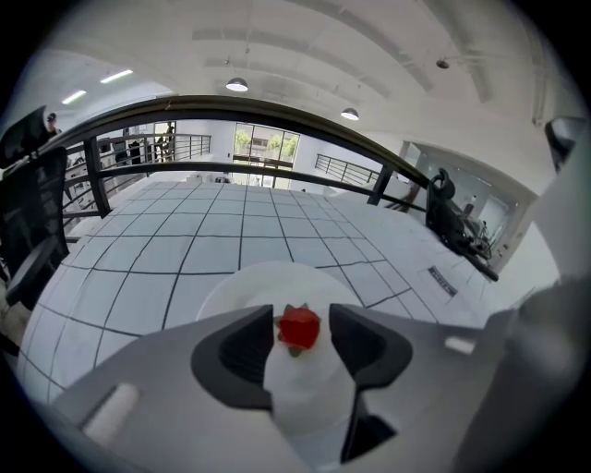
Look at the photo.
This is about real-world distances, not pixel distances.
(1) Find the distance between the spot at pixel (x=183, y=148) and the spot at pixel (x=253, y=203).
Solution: about 529.7cm
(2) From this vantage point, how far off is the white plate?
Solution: about 12.0cm
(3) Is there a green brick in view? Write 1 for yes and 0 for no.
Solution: 0
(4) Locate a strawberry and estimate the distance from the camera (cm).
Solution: (x=298, y=328), 10.3cm
